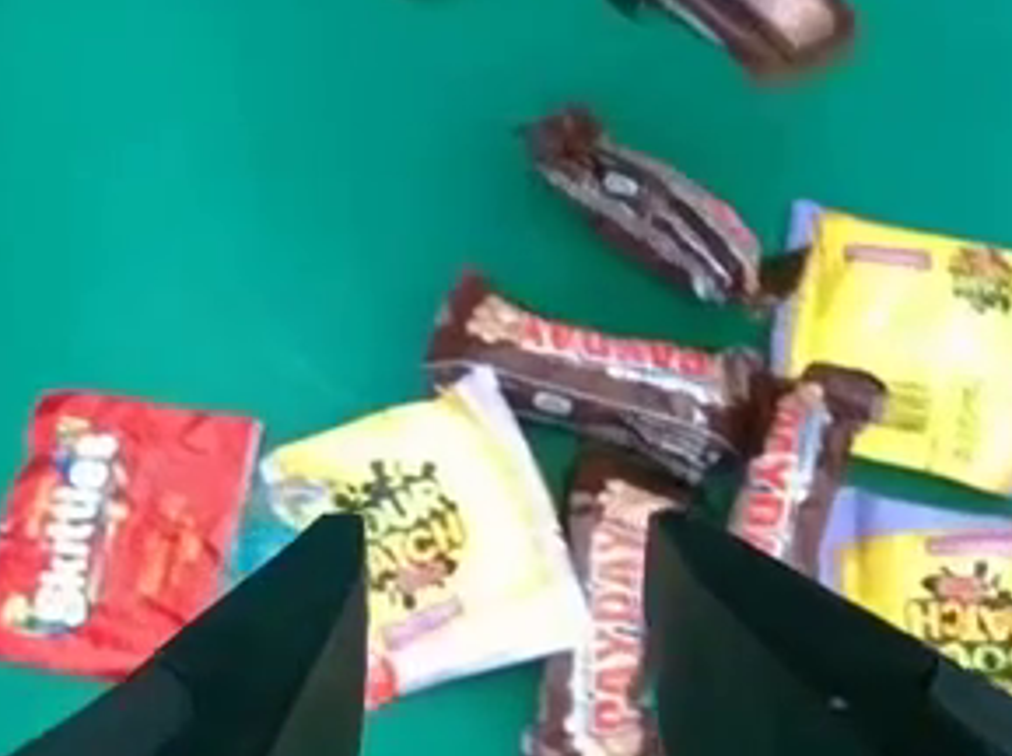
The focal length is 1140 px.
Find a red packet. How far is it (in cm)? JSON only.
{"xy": [120, 519], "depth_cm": 34.1}
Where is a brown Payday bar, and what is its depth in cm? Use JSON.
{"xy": [656, 397], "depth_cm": 31.8}
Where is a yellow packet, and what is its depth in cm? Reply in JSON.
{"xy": [915, 306], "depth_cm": 33.3}
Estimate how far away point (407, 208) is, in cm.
37.1
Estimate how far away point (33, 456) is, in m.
0.353
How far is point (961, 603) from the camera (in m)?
0.295
